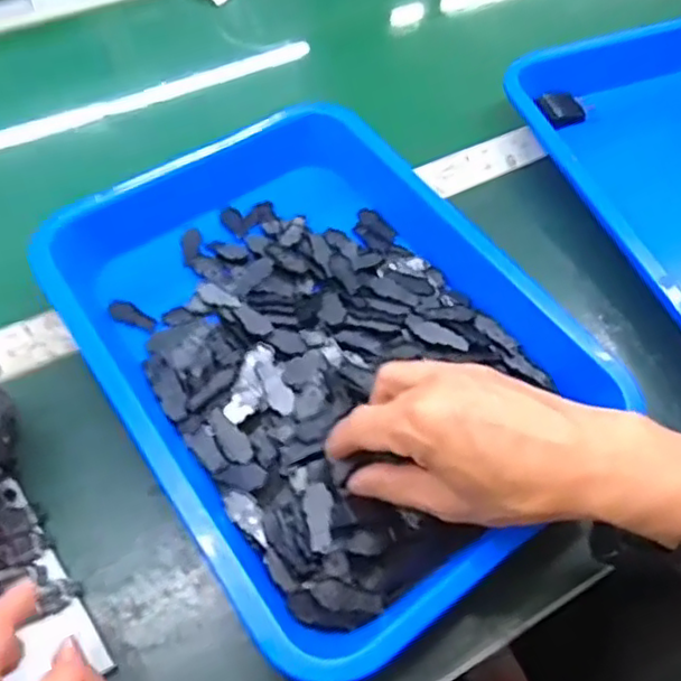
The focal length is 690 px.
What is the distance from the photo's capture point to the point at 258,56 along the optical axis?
1.458 m

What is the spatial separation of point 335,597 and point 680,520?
0.181 metres

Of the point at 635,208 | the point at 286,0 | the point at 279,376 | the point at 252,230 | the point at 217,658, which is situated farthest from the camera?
the point at 286,0

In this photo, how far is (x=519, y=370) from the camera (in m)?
0.468

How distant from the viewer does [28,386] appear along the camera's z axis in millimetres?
479

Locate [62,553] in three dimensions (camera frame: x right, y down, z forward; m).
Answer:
(-0.160, 0.122, 0.421)

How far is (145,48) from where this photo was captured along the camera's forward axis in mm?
1460

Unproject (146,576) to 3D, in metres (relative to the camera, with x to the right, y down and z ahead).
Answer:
(-0.111, 0.135, 0.417)

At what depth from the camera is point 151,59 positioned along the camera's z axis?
1.474 metres

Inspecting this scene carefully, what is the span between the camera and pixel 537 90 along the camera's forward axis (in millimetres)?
693

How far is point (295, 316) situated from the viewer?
1.563 ft

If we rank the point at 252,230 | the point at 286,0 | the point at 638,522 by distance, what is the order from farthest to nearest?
the point at 286,0, the point at 252,230, the point at 638,522

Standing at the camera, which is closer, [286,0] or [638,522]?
[638,522]

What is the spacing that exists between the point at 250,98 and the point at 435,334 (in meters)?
1.129

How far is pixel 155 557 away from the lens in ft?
1.390

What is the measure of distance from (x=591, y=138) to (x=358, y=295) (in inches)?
14.64

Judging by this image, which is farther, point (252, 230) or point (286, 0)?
point (286, 0)

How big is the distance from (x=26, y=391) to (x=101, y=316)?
0.069 meters

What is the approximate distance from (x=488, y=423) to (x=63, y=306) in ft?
0.930

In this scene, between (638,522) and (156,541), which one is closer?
(638,522)

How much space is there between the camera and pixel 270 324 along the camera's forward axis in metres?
0.476

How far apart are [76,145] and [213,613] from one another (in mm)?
1206

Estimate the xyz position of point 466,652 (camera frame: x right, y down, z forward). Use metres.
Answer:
(0.072, 0.175, 0.399)
